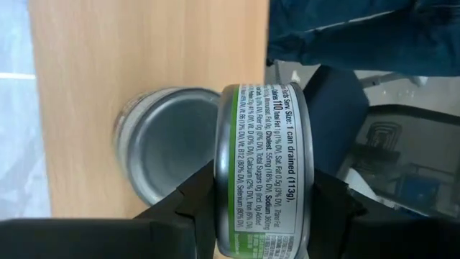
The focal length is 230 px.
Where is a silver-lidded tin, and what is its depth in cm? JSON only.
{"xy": [264, 171], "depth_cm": 8.0}
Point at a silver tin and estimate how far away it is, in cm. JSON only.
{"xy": [224, 117], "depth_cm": 9.0}
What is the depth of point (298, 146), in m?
0.082
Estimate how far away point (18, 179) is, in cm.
15.3
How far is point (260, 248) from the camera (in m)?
0.084
